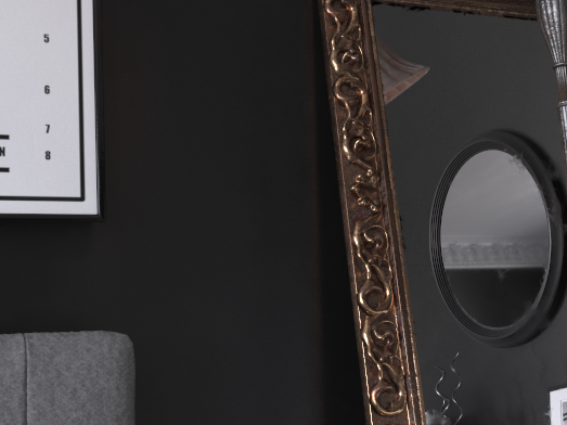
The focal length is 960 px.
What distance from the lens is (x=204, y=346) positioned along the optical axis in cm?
202

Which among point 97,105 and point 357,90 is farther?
point 357,90

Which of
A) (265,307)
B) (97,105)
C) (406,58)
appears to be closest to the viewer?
(97,105)

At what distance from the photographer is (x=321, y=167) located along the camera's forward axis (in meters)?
2.20

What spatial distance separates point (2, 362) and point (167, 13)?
2.79 ft

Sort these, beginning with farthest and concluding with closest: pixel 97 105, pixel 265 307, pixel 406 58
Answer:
pixel 406 58 → pixel 265 307 → pixel 97 105

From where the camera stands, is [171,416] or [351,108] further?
[351,108]

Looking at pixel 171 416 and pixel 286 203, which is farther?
pixel 286 203

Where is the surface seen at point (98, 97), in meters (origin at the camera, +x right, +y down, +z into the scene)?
(-0.38, -0.24, 1.94)

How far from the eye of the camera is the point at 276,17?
2.21 metres

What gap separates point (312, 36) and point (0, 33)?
2.40 ft

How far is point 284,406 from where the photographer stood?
207cm

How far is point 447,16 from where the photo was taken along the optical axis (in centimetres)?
237

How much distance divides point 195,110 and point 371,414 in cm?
74

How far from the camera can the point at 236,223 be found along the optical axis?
2089 mm

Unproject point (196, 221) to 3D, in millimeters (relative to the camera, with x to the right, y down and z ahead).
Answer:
(-186, 19, 2053)

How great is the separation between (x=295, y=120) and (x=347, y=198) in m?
0.22

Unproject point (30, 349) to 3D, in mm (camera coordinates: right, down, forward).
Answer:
(-453, 246, 1714)

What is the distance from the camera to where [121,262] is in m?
1.97

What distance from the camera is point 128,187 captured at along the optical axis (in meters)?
2.00

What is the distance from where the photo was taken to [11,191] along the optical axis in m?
1.85

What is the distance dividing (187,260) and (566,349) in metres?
0.91

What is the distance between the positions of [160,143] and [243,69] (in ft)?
0.88
